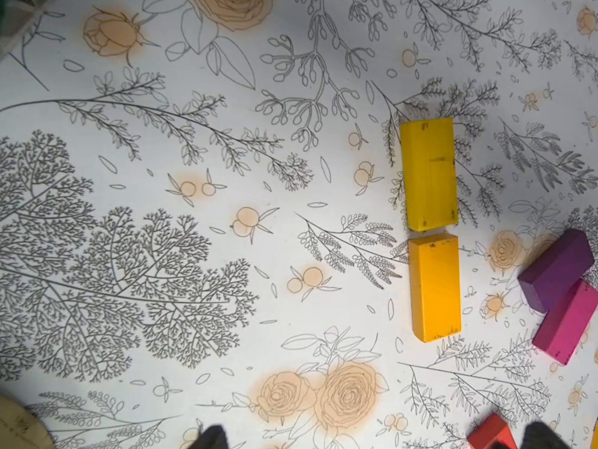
Along the camera's viewing axis, the surface at column 132, row 214 is 19.0 centimetres out.
For the surface at column 337, row 428 versus the surface at column 152, row 58, the deeper object is the surface at column 337, row 428.
When the surface at column 269, row 380 and the surface at column 537, row 324 are compared by distance to the camera, the closer is the surface at column 269, row 380.
The surface at column 401, row 142 lies at roughly 20.9 centimetres from the camera.
As the crow flies, the surface at column 269, row 380 to the surface at column 306, row 364 is 2.2 centimetres.
